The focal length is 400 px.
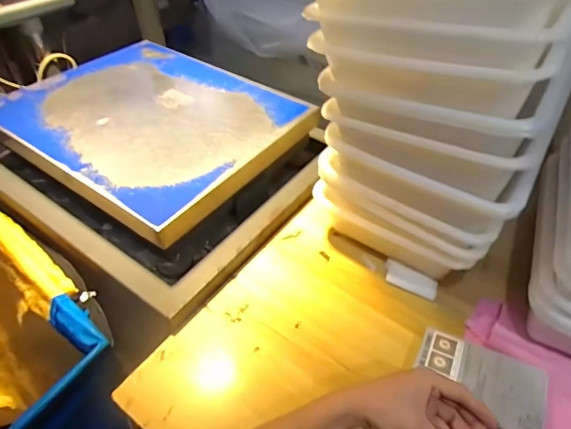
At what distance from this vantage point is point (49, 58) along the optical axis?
34.36 inches

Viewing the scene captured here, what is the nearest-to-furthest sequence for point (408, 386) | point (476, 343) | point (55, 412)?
point (408, 386) < point (55, 412) < point (476, 343)

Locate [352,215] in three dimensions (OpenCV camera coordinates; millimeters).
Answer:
(108, 1, 629)

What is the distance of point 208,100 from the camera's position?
77.5 centimetres

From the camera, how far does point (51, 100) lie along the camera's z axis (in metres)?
0.751

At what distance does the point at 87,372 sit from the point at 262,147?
0.407 metres

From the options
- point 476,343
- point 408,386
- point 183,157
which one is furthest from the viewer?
point 183,157

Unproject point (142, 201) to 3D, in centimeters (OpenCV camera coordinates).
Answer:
(-20.2, -2.0, 58.2)

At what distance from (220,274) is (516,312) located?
1.481 ft

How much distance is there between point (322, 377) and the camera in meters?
0.552

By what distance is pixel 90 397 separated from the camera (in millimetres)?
543

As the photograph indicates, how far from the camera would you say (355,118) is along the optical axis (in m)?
0.535

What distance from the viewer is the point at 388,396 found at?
44.5 cm

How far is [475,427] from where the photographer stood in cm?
43.6

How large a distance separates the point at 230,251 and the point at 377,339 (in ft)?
0.846

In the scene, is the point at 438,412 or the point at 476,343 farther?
the point at 476,343

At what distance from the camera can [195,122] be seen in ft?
2.386

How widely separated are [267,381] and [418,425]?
20.3cm

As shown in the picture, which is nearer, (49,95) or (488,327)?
(488,327)

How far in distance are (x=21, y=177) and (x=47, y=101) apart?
0.486 feet

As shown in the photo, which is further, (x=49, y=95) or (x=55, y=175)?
(x=49, y=95)

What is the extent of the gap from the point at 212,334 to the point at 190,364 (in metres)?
0.048

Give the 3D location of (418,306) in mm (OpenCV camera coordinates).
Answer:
(206, 141, 602)
